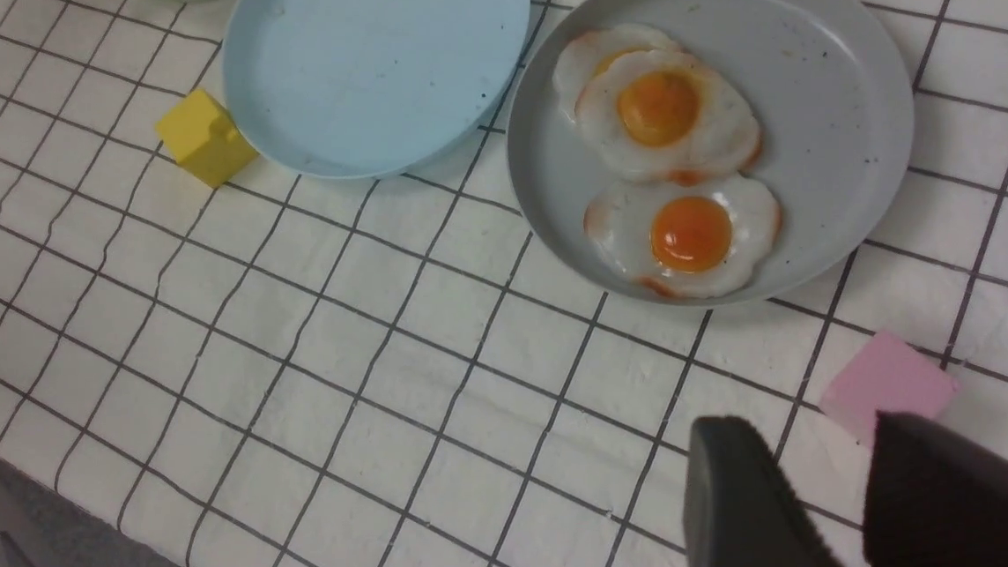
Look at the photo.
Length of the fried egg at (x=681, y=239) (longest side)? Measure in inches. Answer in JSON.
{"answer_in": 3.3}
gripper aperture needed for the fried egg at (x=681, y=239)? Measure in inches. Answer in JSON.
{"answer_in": 2.2}
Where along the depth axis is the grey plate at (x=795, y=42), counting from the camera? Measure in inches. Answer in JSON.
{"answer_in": 15.7}
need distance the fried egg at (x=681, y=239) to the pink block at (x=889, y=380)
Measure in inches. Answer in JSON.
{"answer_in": 4.2}
